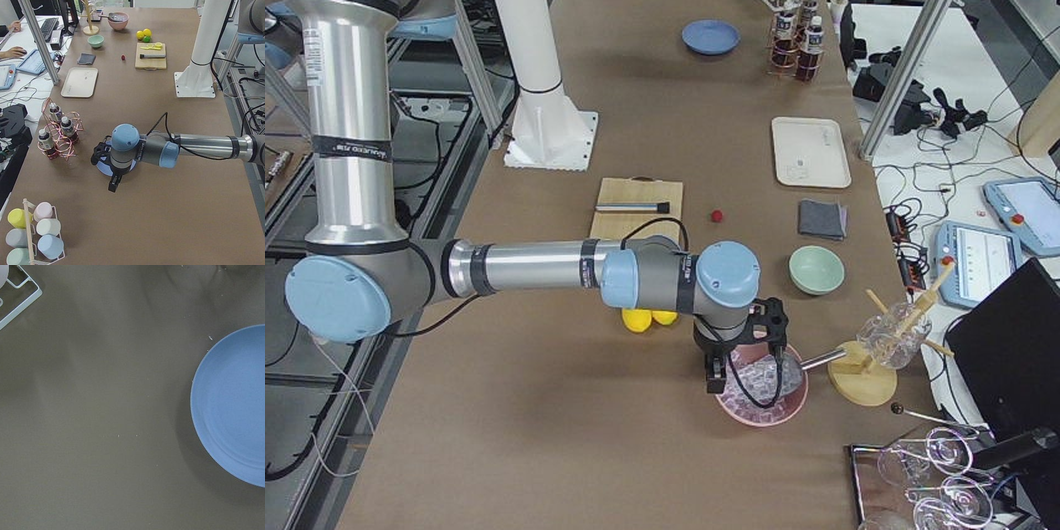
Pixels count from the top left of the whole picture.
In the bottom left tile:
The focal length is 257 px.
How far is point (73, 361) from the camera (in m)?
0.396
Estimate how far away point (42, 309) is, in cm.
40.8
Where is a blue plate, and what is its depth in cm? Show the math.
Position in the image: (254, 408)
Edges: (246, 327), (246, 482)
Apparent size = 482 − 327 = 155 px
Actual size ≈ 21.5 cm
Distance = focal length × actual size ÷ apparent size = 257 × 21.5 ÷ 155 = 35.6 cm
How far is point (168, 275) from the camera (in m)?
0.406
